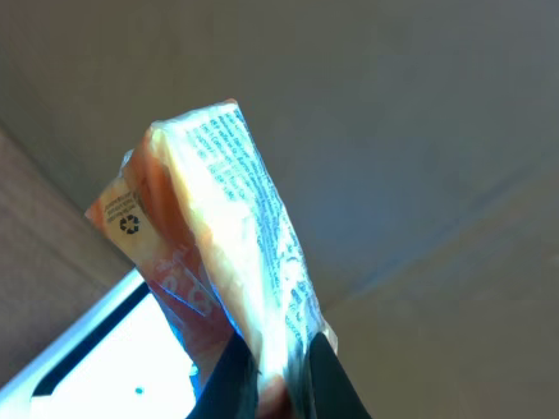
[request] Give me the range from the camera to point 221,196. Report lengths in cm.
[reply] 9 centimeters
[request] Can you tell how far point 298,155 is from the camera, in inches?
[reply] 9 inches
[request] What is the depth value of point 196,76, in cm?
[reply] 24 centimeters
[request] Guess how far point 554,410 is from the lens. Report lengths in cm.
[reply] 21 centimeters
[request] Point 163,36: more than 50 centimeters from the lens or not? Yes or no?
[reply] no
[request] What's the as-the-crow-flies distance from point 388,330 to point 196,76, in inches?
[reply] 7 inches
